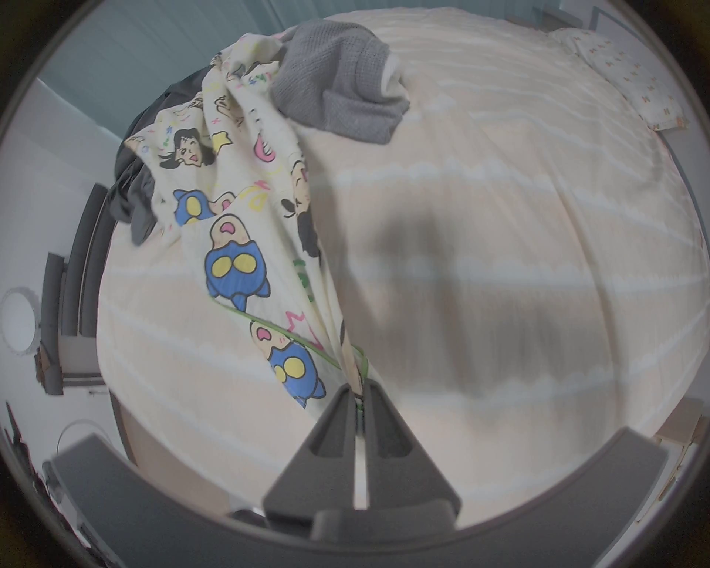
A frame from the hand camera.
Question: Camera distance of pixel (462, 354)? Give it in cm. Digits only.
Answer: 9.3

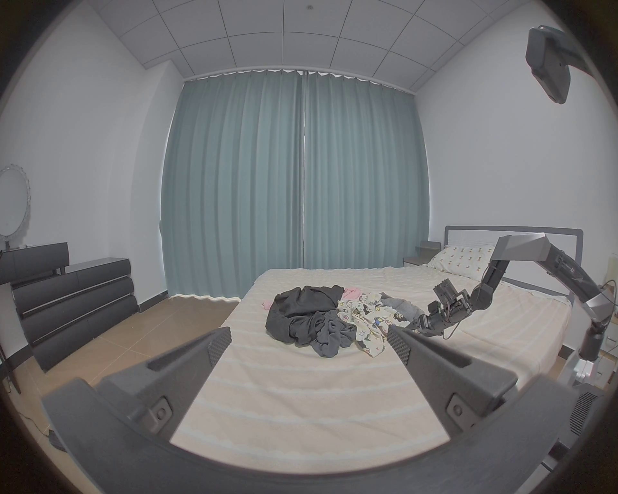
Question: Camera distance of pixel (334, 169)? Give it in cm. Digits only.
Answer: 170.2

